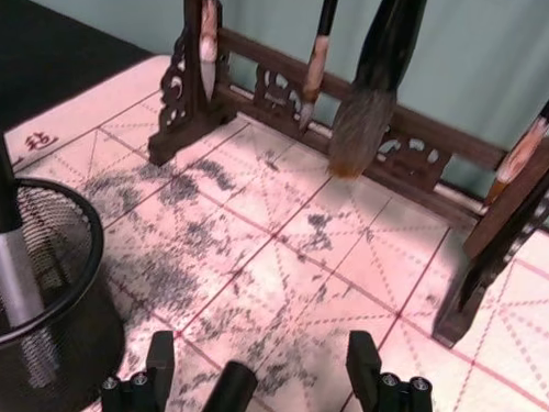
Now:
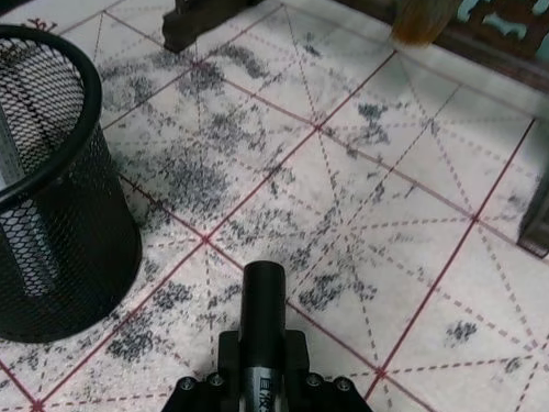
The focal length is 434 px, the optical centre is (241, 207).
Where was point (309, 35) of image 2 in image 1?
[270, 151]
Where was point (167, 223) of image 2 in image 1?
[147, 320]
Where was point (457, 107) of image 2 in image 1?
[388, 216]
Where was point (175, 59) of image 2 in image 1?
[157, 172]
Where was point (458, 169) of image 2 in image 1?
[387, 272]
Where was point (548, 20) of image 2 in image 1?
[438, 168]
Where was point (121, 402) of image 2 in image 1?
out of view
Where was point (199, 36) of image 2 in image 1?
[178, 152]
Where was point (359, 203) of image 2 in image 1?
[305, 302]
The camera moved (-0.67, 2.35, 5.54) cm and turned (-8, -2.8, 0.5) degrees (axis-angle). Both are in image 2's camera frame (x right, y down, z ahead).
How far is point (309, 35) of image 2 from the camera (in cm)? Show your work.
Match in image 1: (270, 151)
Lens distortion: small
Corrected for the turn = (270, 151) rotated by (8, 2.8, -0.5) degrees = (292, 87)
Disparity in y = 87 - 35 = 52 px
Pixels from centre = 87 - 207 = -120 px
Depth = (focal length * move down - pixels from centre * move ahead) / disparity = (434 * 2.35 - (-120) * 5.54) / 52 = (1019.9 - (-664.8)) / 52 = 1684.7 / 52 = 32.4 cm
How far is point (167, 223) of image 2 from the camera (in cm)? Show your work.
Match in image 1: (147, 320)
Lens distortion: small
Corrected for the turn = (147, 320) rotated by (8, 2.8, -0.5) degrees = (172, 257)
Disparity in y = 257 - 223 = 34 px
Pixels from centre = 257 - 207 = 50 px
Depth = (focal length * move down - pixels from centre * move ahead) / disparity = (434 * 2.35 - 50 * 5.54) / 34 = (1019.9 - 277) / 34 = 742.9 / 34 = 21.8 cm
